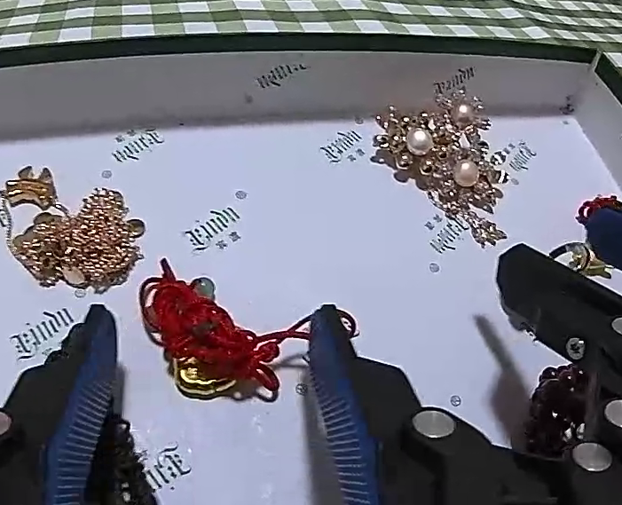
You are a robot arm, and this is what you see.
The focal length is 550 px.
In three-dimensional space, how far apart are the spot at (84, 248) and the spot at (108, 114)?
5 centimeters
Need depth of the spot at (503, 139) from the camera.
22 centimeters
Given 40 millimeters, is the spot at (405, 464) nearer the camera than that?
no
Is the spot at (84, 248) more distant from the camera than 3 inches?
yes
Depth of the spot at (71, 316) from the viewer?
14 centimeters
